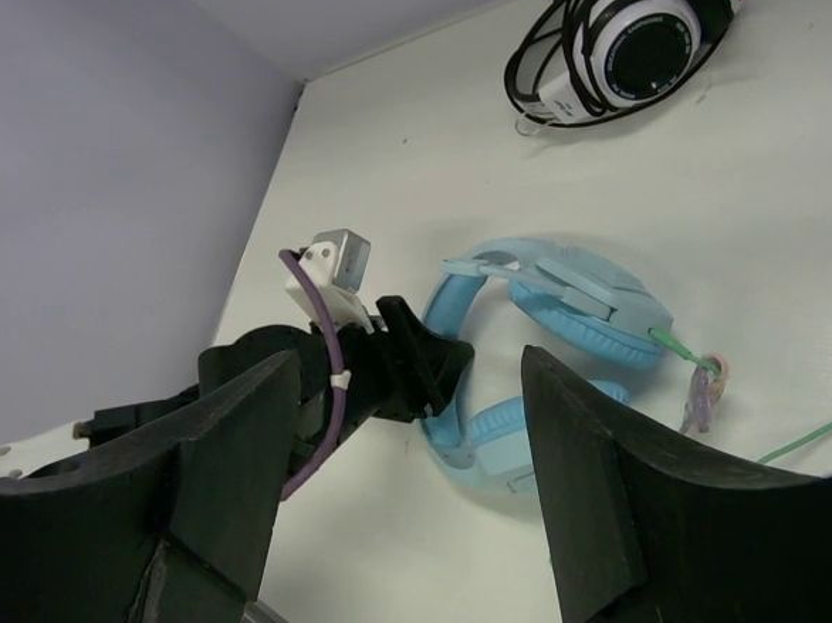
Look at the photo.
Panning which way, right or left, would carry the black-and-white headphones at (646, 13) out of view before it ever reaches the centre?
Answer: left
Stitching this image onto the right end of a panorama, would the black-and-white headphones at (646, 13) sit nearer the stitch line than the far edge?
Answer: no
If a level laser beam moves downward across the image from its top, which of the black-and-white headphones at (646, 13) or the light blue headphones at (571, 290) does it cross first?
Answer: the black-and-white headphones
